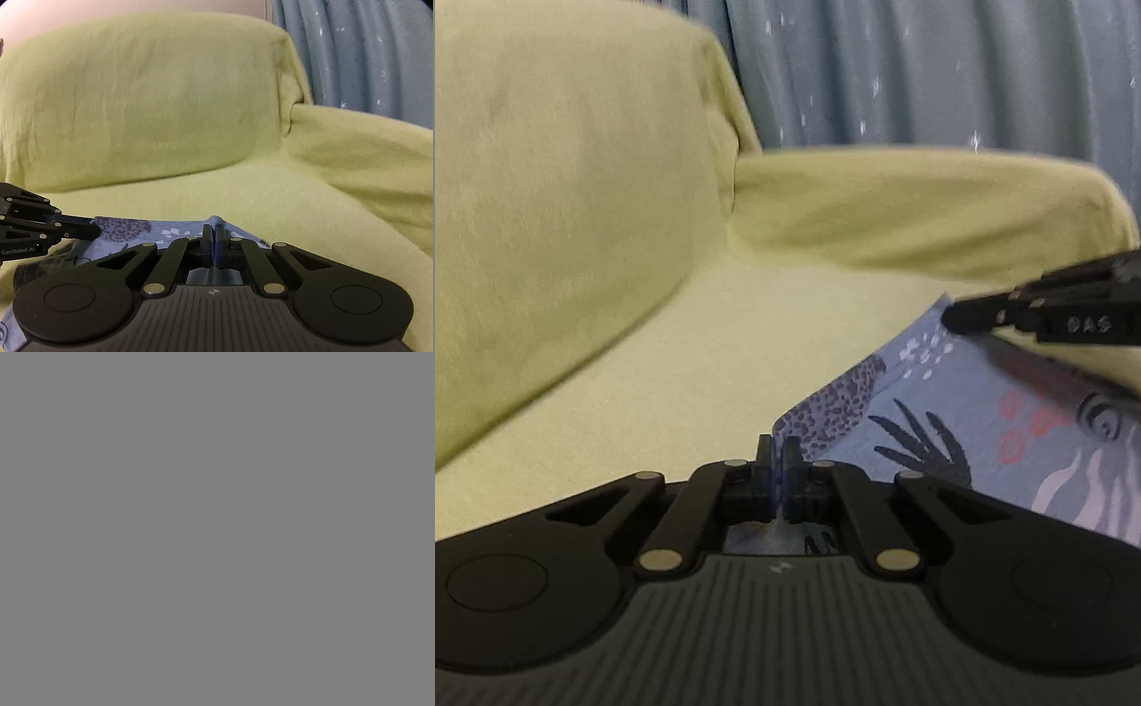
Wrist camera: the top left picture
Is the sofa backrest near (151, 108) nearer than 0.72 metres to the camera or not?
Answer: Yes
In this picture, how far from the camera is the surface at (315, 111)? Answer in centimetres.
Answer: ~40.7 centimetres
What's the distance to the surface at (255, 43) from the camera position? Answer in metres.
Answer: ~0.419 metres
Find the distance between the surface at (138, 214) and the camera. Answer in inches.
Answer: ~12.2 inches
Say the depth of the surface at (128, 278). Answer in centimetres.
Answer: ~5.8 centimetres
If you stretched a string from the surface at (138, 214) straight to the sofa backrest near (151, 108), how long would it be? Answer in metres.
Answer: ~0.231 metres
